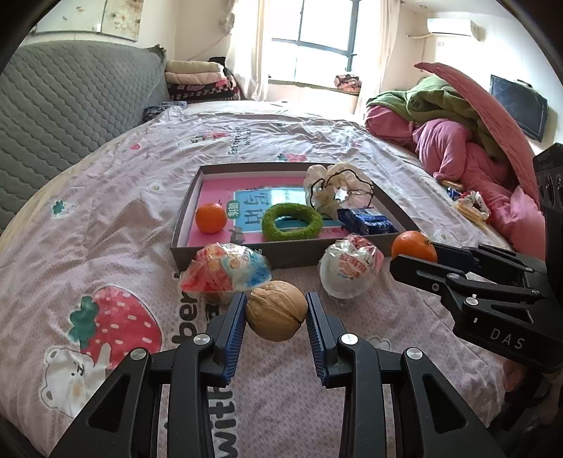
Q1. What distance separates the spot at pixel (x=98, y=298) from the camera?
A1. 0.159 meters.

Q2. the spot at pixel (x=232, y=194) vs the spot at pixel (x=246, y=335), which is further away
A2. The spot at pixel (x=232, y=194).

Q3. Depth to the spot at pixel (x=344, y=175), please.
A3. 0.304 meters.

